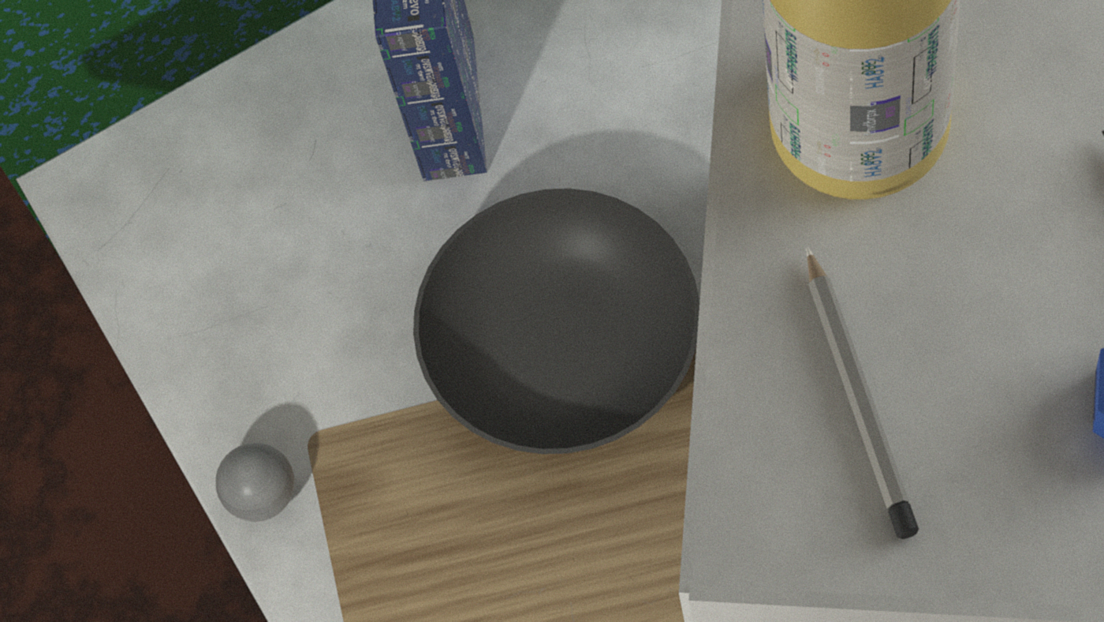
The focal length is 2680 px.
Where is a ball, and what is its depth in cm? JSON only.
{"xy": [255, 481], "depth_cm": 145.6}
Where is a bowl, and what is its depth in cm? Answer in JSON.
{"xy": [556, 321], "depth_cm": 151.6}
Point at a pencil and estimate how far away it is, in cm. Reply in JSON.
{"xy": [861, 401], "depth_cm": 91.8}
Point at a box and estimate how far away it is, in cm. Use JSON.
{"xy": [434, 82], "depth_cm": 145.7}
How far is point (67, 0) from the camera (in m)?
1.692
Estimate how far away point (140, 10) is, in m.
1.743
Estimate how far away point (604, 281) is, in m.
1.522
